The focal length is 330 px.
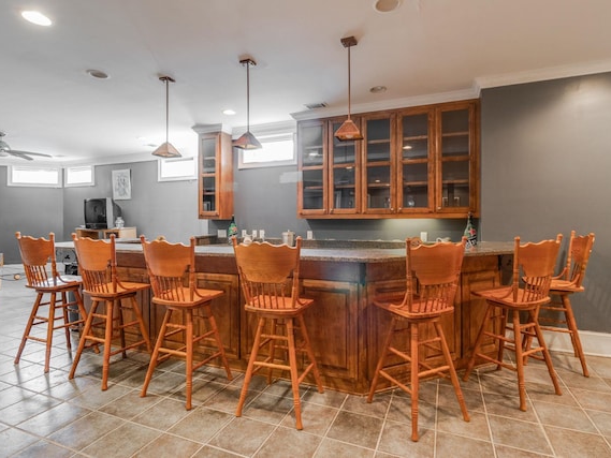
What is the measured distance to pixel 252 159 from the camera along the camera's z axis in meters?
5.00

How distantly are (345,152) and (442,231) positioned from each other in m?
1.51

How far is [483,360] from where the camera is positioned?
2.65 meters

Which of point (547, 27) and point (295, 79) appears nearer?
point (547, 27)

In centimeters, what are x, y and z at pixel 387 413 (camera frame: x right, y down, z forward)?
(50, 114, 205)

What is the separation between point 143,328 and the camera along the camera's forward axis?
8.87ft

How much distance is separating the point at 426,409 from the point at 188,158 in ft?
19.5

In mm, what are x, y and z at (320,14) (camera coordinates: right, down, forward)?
(106, -1488, 2313)

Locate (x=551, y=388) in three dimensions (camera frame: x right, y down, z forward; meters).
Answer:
(1.74, 1.13, 2.32)

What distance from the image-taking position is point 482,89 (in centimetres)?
336

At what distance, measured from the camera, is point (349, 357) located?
2.27 m

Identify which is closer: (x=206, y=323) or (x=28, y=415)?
(x=28, y=415)

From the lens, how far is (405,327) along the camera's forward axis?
230cm

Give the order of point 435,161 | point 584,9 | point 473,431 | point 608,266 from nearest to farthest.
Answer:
point 473,431 < point 584,9 < point 608,266 < point 435,161

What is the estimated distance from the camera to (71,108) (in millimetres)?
4306

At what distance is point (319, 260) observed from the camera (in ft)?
7.18

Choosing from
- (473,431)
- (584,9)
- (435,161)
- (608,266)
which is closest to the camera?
(473,431)

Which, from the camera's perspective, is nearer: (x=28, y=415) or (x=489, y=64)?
(x=28, y=415)

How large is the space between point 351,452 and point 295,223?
10.7ft

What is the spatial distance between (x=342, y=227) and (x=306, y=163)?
0.96 metres

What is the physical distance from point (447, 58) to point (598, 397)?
2840 millimetres

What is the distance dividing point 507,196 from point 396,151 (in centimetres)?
125

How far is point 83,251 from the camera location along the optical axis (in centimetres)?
250
